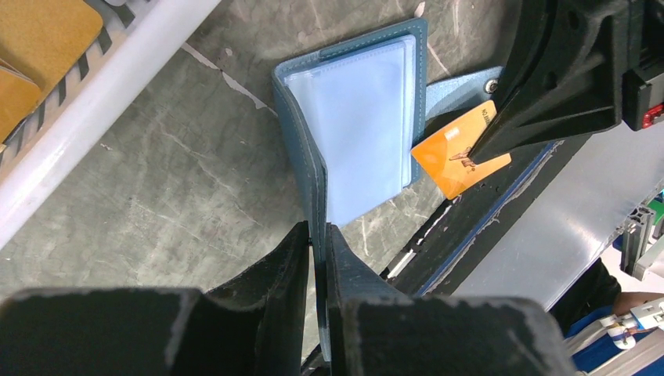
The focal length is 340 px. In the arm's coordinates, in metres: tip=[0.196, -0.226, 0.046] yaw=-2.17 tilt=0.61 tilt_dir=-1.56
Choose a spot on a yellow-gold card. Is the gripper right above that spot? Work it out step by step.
Yellow-gold card: pixel (441, 152)
Going straight down, the gripper lands at: (281, 188)
Gap right in the image ~ 0.104 m
Gap up in the image ~ 0.002 m
Image right, in the arm's axes = (cos(yaw), sin(yaw)) = (cos(-2.17), sin(-2.17)) = (-0.564, -0.826)
Image up, in the arm's axes = (-sin(yaw), cos(yaw)) = (0.826, -0.564)
Move = gap right * image right + gap up * image up = 0.104 * (-0.564, -0.826) + 0.002 * (0.826, -0.564) = (-0.057, -0.087) m
New position = tip + move = (0.196, -0.226) + (-0.057, -0.087) = (0.139, -0.313) m
Distance to move = sqrt((-0.057)**2 + (-0.087)**2) = 0.104 m
Lined up (within 0.02 m)? 0.104 >= 0.02, so no
